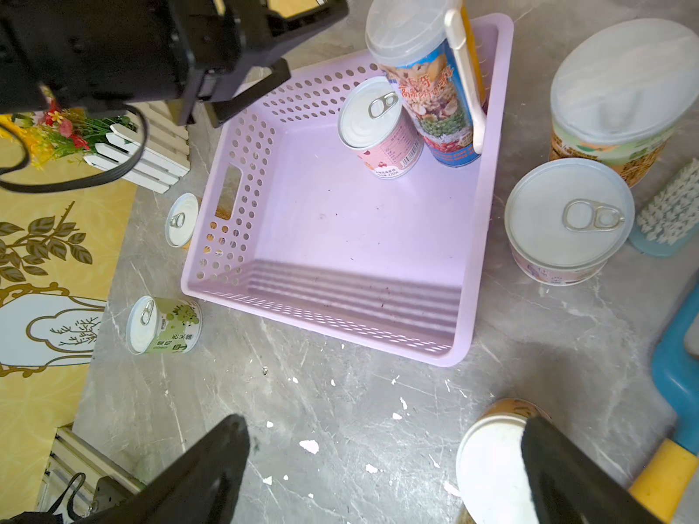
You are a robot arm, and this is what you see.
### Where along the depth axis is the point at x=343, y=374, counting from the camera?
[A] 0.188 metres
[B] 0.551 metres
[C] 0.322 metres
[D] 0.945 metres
[C] 0.322 metres

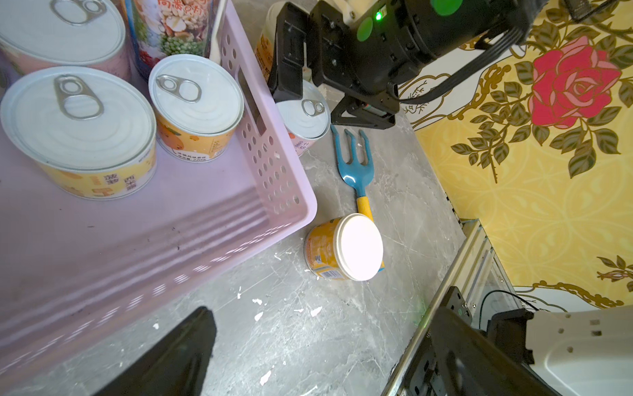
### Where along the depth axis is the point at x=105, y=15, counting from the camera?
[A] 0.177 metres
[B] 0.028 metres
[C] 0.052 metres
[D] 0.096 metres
[A] 0.177 metres

